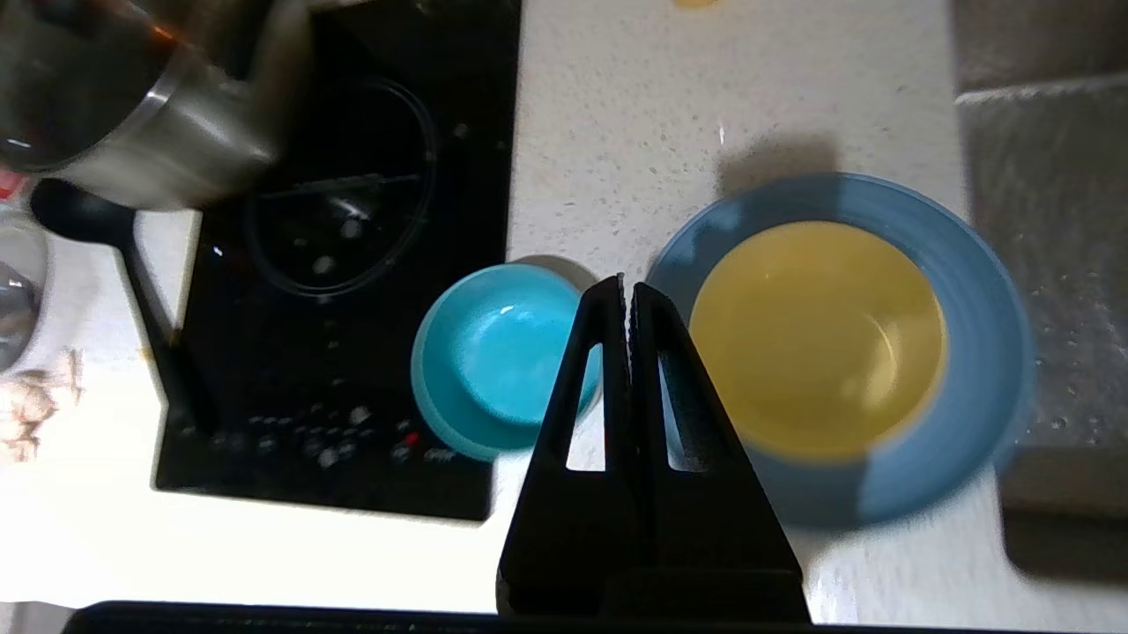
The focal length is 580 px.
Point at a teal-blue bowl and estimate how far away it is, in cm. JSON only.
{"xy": [494, 353], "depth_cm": 38.2}
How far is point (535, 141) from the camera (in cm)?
41.9
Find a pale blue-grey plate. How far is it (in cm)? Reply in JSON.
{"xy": [978, 291], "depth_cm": 30.3}
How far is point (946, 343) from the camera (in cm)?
29.3
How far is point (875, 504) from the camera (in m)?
0.307
